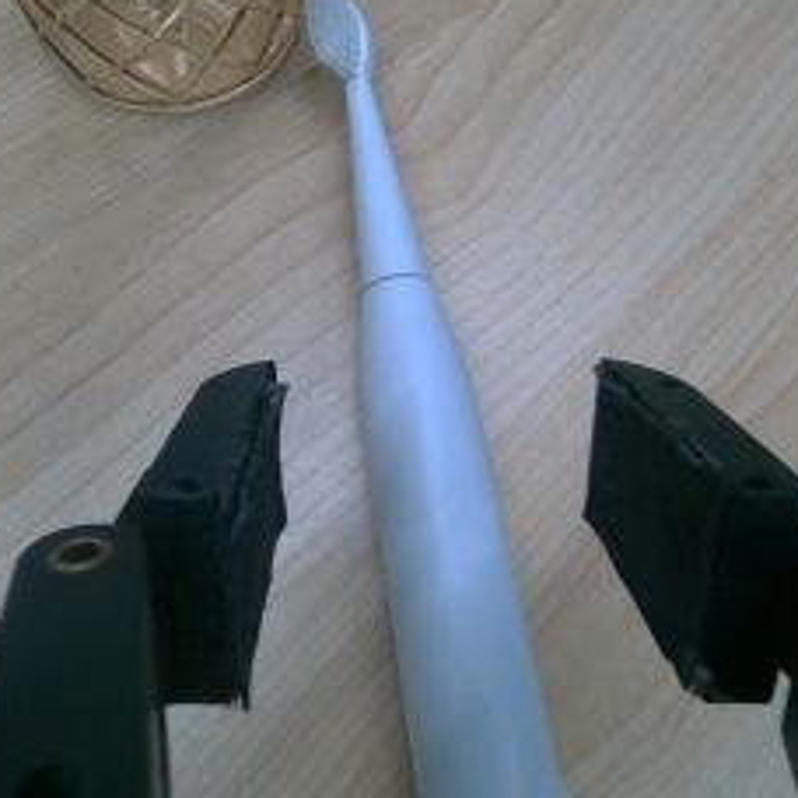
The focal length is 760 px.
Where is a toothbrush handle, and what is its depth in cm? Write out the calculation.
Location: (439, 519)
Edges: (360, 409), (469, 385)
Span in pixels = √((469 - 360)² + (409 - 385)²) = 112 px
Real span ≈ 2.3 cm
Distance from the camera = focal length · real span / span in pixels = 760 · 2.3 / 112 = 15.6 cm
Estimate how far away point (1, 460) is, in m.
0.17
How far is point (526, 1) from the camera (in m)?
0.21
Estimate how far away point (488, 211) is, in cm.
18.8
